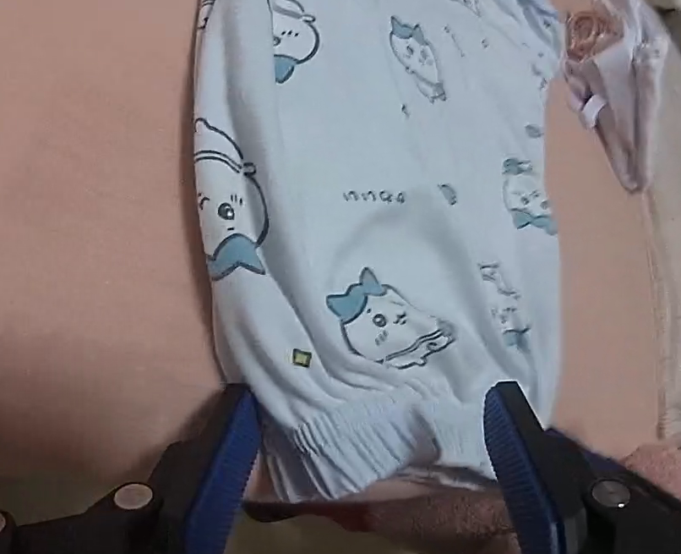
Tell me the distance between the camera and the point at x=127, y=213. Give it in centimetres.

11.4

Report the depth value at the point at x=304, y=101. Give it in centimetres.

14.8

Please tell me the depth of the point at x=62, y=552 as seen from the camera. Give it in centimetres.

6.4

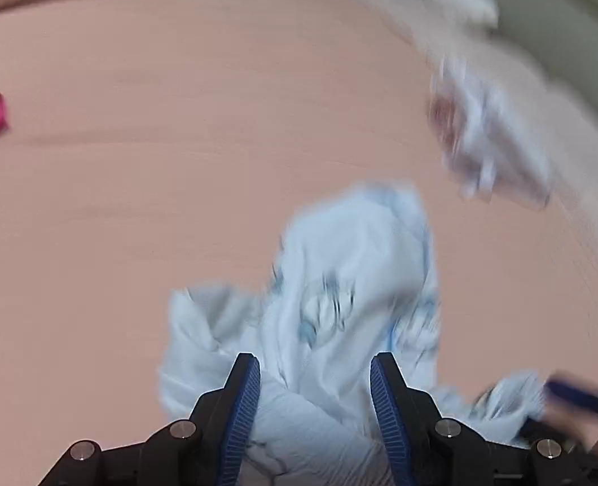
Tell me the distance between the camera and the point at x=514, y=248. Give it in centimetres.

26.8

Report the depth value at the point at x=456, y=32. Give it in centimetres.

62.4

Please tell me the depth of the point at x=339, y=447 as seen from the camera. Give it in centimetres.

9.9

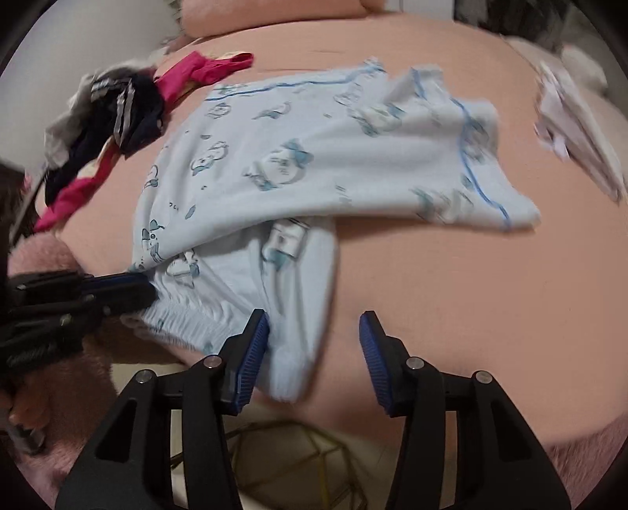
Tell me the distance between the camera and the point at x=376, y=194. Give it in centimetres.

13.1

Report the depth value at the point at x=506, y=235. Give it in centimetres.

12.2

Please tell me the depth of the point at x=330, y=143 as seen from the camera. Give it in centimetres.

13.6

